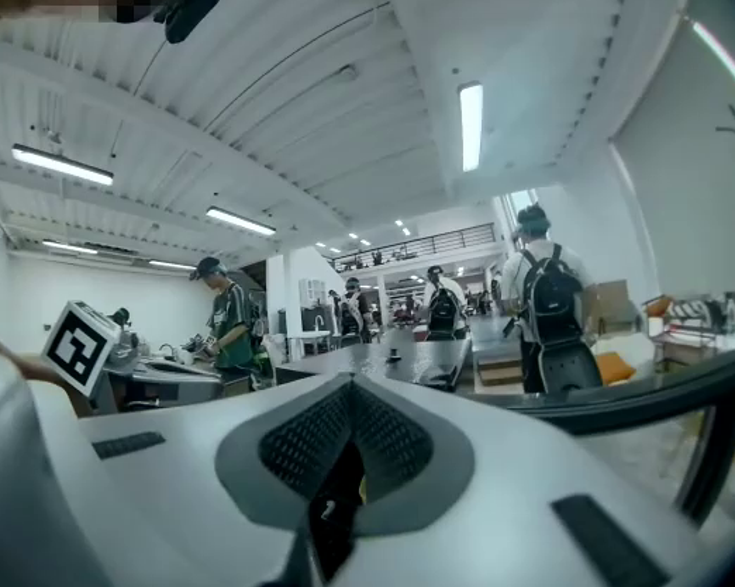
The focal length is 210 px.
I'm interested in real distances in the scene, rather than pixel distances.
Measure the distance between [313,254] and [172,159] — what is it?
3.139 meters

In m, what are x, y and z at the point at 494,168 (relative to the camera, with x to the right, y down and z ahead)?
(1.855, -1.737, 2.504)

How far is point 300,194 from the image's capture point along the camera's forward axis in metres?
2.581

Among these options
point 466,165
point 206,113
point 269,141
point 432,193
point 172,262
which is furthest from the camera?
point 172,262

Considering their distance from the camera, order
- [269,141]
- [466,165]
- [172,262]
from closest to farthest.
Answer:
[269,141] < [466,165] < [172,262]

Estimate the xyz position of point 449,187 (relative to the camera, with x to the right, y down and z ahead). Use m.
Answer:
(1.216, -1.505, 2.772)

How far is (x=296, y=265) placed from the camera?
419.6 centimetres

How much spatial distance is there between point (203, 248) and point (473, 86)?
17.370 ft

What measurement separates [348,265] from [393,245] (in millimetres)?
1020

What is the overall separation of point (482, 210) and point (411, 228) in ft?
5.037

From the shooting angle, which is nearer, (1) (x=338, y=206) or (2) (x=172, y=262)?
(1) (x=338, y=206)

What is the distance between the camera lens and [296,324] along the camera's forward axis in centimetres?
409.7

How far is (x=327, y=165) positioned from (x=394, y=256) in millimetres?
2429

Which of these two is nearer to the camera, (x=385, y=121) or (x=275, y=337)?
(x=385, y=121)

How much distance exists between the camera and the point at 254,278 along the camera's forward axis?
466.7 centimetres

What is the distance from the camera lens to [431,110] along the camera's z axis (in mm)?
1478

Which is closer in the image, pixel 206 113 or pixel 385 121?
pixel 206 113

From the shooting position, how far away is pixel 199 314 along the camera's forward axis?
418.8 cm

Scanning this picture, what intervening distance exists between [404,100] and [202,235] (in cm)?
405.5

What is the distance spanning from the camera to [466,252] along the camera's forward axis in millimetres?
4059

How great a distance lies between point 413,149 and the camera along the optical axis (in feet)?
6.876

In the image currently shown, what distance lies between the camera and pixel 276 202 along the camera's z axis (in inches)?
107.95

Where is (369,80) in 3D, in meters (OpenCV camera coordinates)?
(0.045, -1.636, 1.188)
